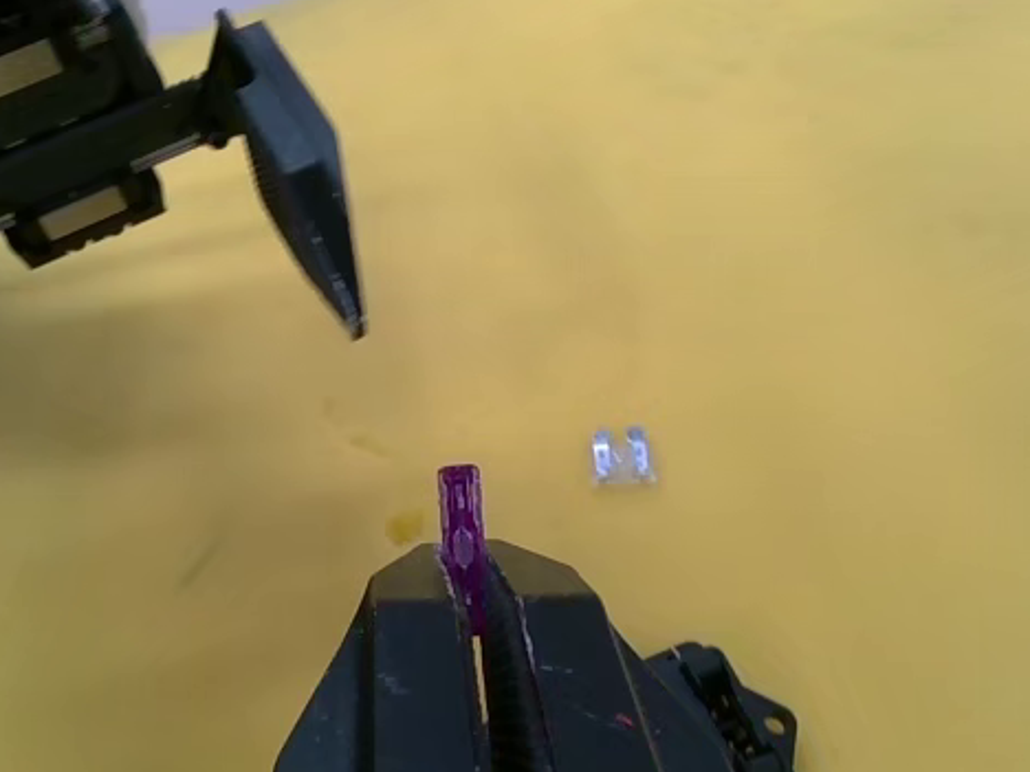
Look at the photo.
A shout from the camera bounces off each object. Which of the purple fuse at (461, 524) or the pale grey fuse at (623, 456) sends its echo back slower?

the pale grey fuse

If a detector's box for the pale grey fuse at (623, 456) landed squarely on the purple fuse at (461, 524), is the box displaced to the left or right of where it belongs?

left

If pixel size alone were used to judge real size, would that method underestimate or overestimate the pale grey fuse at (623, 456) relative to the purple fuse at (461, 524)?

underestimate

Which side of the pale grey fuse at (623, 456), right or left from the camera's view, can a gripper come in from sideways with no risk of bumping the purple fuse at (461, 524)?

right

